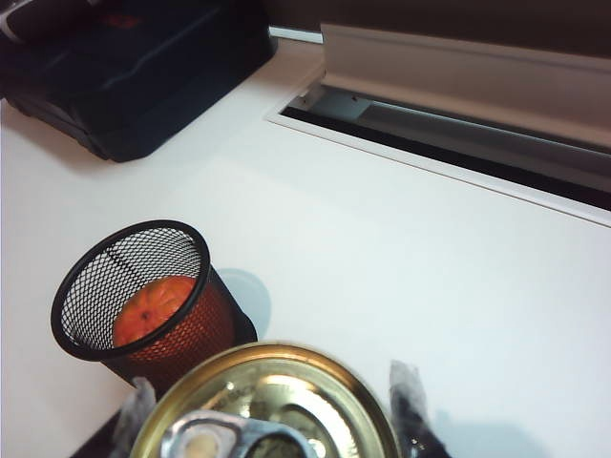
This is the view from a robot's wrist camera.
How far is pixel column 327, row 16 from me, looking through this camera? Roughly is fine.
Looks like 52 centimetres.

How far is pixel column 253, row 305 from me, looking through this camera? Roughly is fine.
Looks like 33 centimetres.

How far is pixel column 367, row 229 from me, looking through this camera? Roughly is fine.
Looks like 35 centimetres.

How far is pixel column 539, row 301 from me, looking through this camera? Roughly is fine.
Looks like 28 centimetres.

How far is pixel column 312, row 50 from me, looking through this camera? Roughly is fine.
Looks like 58 centimetres.

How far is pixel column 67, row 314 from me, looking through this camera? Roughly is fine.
Looks like 24 centimetres.

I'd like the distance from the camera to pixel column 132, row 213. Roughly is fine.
Looks like 44 centimetres.

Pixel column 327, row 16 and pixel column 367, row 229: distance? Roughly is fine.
Roughly 31 centimetres in a straight line.

